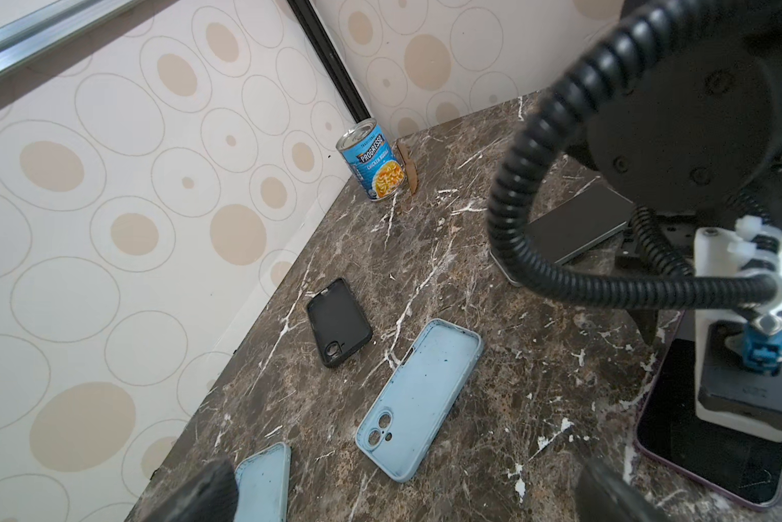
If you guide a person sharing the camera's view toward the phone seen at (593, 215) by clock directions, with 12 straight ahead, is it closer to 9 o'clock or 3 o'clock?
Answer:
3 o'clock
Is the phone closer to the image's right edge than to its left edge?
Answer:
yes
